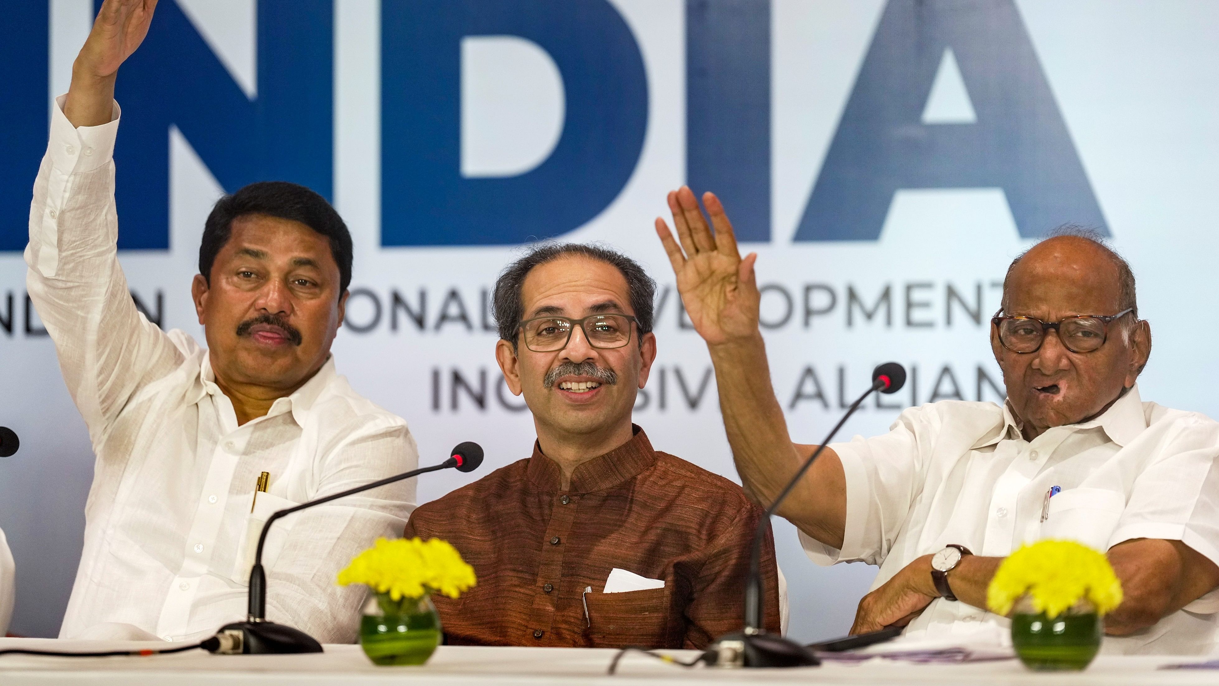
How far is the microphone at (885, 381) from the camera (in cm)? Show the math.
Opposite edges: (883, 363), (761, 665)
Physical size across the line of sight ≈ 30.3 cm
Size in pixels = √((883 - 761)² + (665 - 363)²) = 326 px
Focal length ≈ 4690 px
Depth = focal length × physical size / size in pixels = 4690 × 30.3 / 326 = 435.9 cm
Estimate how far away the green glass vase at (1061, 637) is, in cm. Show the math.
Opposite edges: (1010, 632), (1102, 632)
Physical size across the line of sight ≈ 8.4 cm
Size in pixels = 1102 - 1010 = 92 px
Depth = focal length × physical size / size in pixels = 4690 × 8.4 / 92 = 428.2 cm
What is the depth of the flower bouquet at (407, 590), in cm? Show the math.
Opposite edges: (337, 581), (476, 581)
Physical size across the line of sight ≈ 12.9 cm
Size in pixels = 476 - 337 = 139 px
Depth = focal length × physical size / size in pixels = 4690 × 12.9 / 139 = 435.3 cm
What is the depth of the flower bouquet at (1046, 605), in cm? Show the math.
Opposite edges: (986, 602), (1121, 602)
Physical size across the line of sight ≈ 12.4 cm
Size in pixels = 1121 - 986 = 135 px
Depth = focal length × physical size / size in pixels = 4690 × 12.4 / 135 = 430.8 cm
